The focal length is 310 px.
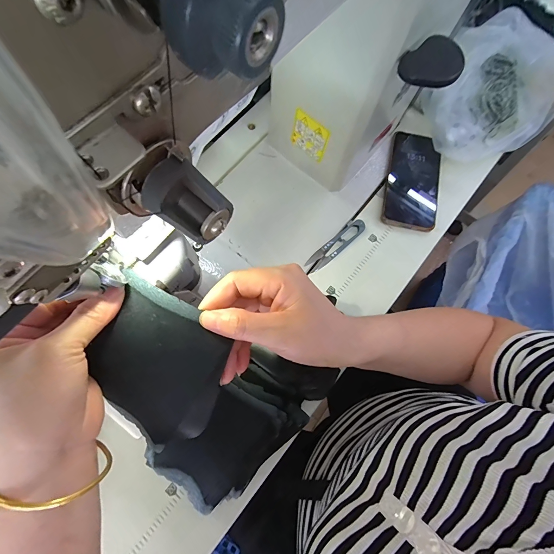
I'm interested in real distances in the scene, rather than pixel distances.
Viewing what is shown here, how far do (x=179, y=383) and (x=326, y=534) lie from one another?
0.520 ft

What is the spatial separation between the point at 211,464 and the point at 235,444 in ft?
0.096

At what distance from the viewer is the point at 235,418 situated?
31.4 cm

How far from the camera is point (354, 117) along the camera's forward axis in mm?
325

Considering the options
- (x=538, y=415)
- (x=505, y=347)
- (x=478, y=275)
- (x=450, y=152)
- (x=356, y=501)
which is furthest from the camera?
(x=478, y=275)

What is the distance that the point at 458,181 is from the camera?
0.452 meters

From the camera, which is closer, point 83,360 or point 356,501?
point 83,360

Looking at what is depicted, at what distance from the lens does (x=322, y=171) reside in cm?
42.6

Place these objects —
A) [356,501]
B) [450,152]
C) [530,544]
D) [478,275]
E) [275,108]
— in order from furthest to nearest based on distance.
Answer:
[478,275], [450,152], [275,108], [356,501], [530,544]

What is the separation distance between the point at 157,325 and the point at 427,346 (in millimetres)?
245

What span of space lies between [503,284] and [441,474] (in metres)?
0.714

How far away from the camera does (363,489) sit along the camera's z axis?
24.0 centimetres

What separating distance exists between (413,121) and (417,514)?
20.31 inches

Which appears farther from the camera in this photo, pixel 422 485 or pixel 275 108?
pixel 275 108

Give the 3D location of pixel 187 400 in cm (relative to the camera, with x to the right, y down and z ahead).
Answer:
(-6.4, 9.0, 22.7)

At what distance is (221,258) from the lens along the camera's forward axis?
421mm

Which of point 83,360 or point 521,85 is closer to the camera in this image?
point 83,360

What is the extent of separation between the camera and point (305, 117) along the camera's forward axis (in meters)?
0.371

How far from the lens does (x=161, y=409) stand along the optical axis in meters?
0.228

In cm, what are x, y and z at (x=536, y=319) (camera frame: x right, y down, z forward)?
(66.4, 10.9, 76.1)

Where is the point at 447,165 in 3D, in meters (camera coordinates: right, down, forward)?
(0.253, -0.164, 0.455)

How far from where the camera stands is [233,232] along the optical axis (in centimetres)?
43.1

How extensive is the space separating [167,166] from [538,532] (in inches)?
9.91
